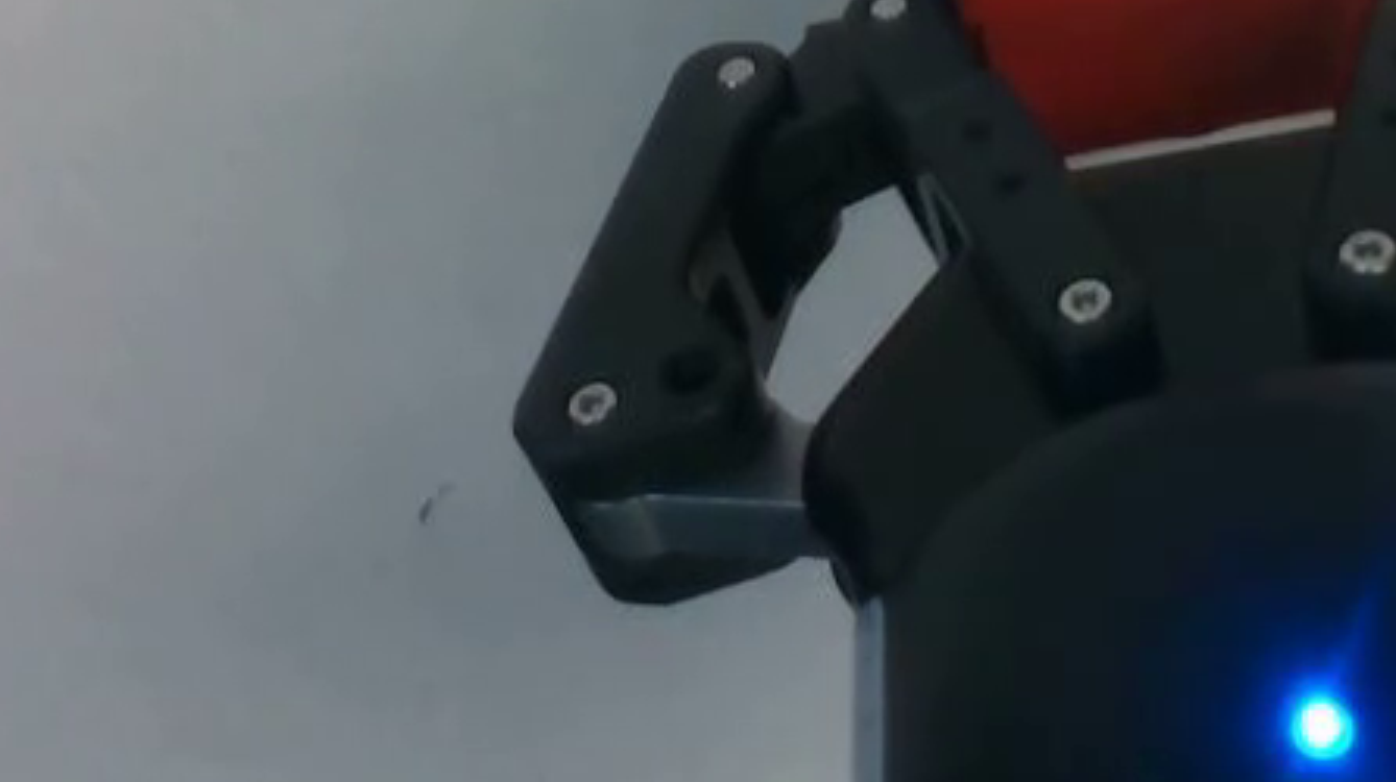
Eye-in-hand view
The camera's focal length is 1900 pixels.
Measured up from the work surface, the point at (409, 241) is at 0.0cm.
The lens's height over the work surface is 32.8cm.
